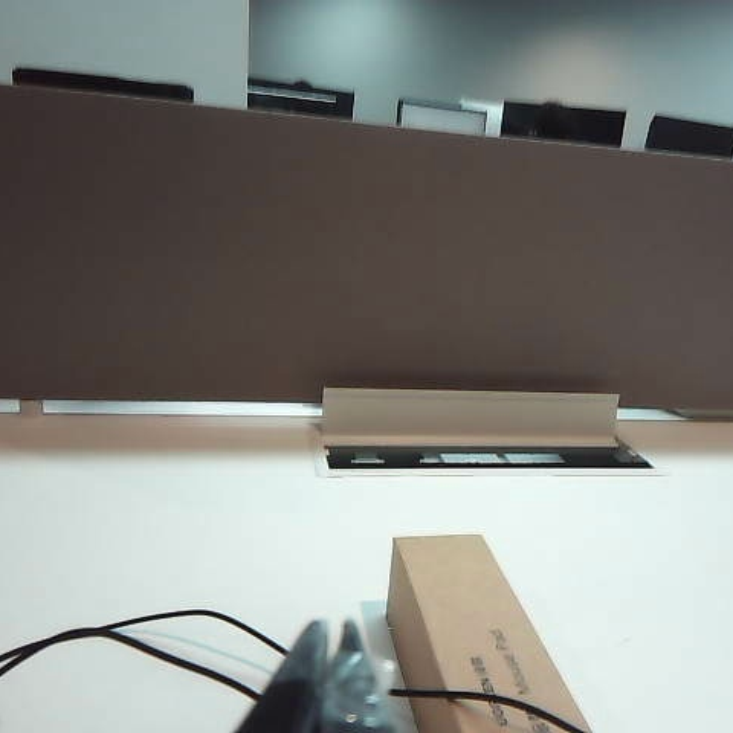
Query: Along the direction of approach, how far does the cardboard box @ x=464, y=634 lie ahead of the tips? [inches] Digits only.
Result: 8.3
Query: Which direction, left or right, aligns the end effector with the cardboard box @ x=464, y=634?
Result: right
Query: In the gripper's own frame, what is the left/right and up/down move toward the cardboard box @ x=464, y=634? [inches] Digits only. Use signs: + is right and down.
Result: [1.7, 9.8]
